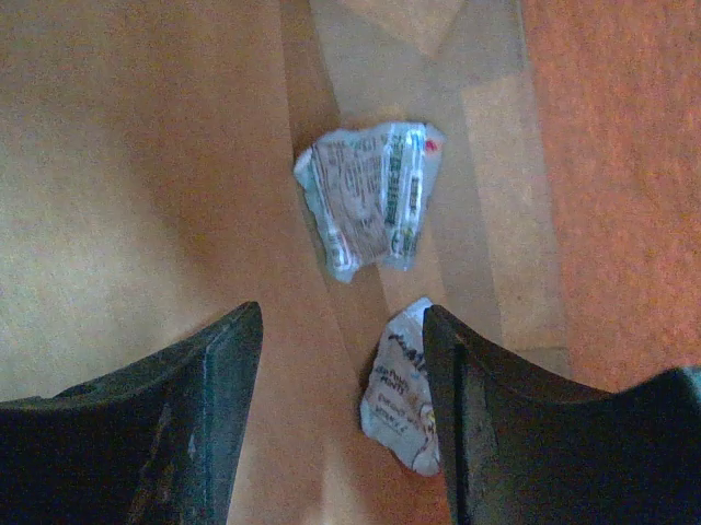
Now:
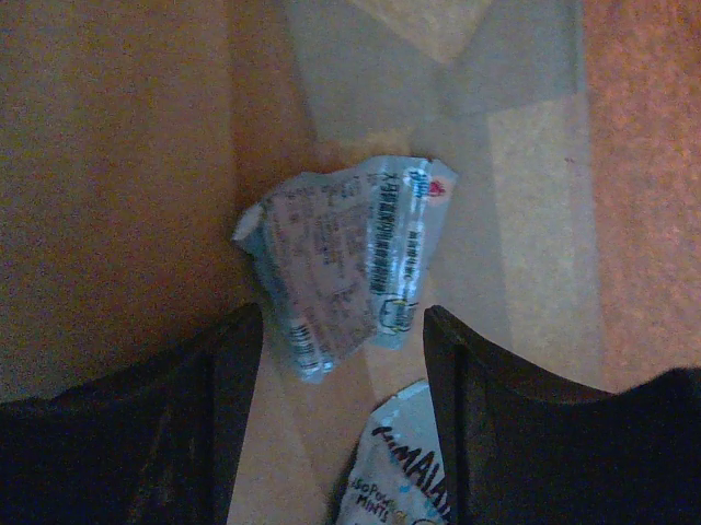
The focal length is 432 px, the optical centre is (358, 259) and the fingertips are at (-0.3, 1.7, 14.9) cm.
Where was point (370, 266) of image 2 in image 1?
[383, 203]
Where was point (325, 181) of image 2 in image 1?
[352, 137]
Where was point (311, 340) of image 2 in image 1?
[344, 245]
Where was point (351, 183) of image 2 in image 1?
[369, 140]
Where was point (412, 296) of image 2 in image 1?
[415, 227]
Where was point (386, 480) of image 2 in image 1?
[401, 368]
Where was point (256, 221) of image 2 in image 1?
[308, 161]
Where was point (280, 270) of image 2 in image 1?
[323, 196]
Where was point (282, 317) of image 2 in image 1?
[323, 230]
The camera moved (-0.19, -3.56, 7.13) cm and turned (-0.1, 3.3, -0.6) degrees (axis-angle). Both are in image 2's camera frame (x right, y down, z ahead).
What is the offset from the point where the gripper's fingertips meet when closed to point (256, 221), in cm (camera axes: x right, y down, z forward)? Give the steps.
Match in image 1: (308, 161)
Lens distortion: small
Corrected for the turn = (308, 161) rotated by (0.1, -3.3, 0.6) degrees = (284, 159)
Shift in y = 159 - 221 = -62 px
Pixels from centre = 159 - 259 = -100 px
Depth = (focal length · move down - pixels from centre · move ahead) / shift = (432 · (-3.56) - (-100) · 7.13) / (-62) = (-1537.92 - (-713)) / (-62) = -824.92 / (-62) = 13.3 cm
Right of the camera = (x - centre x) · depth / focal length = (256 - 358) · 13.3 / 432 = -3.1 cm
Down from the camera = (y - centre y) · depth / focal length = (221 - 259) · 13.3 / 432 = -1.2 cm
From the fingertips = (right, down, depth) - fingertips = (-3.1, -1.2, 13.3) - (-0.3, 1.7, 14.9) = (-2.8, -2.9, -1.6) cm
Would the fingertips close on that exact spot? no
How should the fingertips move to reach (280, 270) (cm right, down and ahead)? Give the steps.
Match in image 1: (323, 196)
Lens distortion: small
Corrected for the turn = (323, 196) rotated by (0.1, -3.3, 0.6) degrees = (298, 194)
Shift in y = 194 - 270 = -76 px
Pixels from centre = 194 - 259 = -65 px
Depth = (focal length · move down - pixels from centre · move ahead) / shift = (432 · (-3.56) - (-65) · 7.13) / (-76) = (-1537.92 - (-463.45)) / (-76) = -1074.47 / (-76) = 14.1 cm
Right of the camera = (x - centre x) · depth / focal length = (280 - 358) · 14.1 / 432 = -2.5 cm
Down from the camera = (y - centre y) · depth / focal length = (270 - 259) · 14.1 / 432 = 0.4 cm
From the fingertips = (right, down, depth) - fingertips = (-2.5, 0.4, 14.1) - (-0.3, 1.7, 14.9) = (-2.2, -1.3, -0.8) cm
Would the fingertips close on that exact spot? maybe
